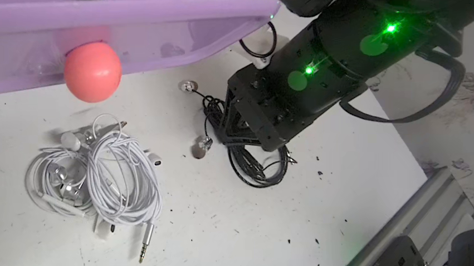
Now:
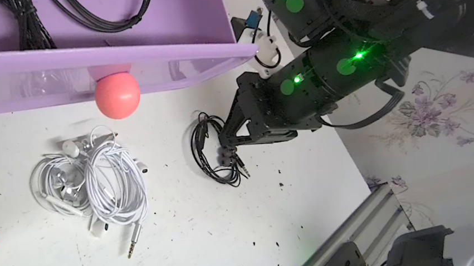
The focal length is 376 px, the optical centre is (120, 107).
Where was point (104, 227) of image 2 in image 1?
[110, 229]
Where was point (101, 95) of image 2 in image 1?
[70, 73]
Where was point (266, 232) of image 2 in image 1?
[303, 228]
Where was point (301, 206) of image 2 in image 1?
[344, 196]
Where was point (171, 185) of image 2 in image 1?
[190, 177]
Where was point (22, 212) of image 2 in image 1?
[16, 214]
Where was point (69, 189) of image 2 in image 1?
[69, 186]
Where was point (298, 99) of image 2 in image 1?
moved
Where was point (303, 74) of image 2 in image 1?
moved
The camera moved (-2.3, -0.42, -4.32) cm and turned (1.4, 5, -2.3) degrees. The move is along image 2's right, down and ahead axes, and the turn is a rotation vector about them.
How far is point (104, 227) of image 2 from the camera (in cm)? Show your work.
In image 1: (110, 229)
Lens distortion: small, but non-square pixels can throw off triangulation
Estimated depth ≈ 34.4 cm
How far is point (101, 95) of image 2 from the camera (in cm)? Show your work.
In image 1: (70, 73)
Lens distortion: small
Corrected for the turn = (70, 73) rotated by (-1.4, -5, 2.3) degrees = (38, 79)
Disparity in x = 38 - 101 = -63 px
Pixels from centre = 38 - 120 = -82 px
Depth = (focal length * move right - pixels from centre * move ahead) / disparity = (376 * (-2.3) - (-82) * (-4.32)) / (-63) = (-864.8 - 354.24) / (-63) = -1219.04 / (-63) = 19.3 cm
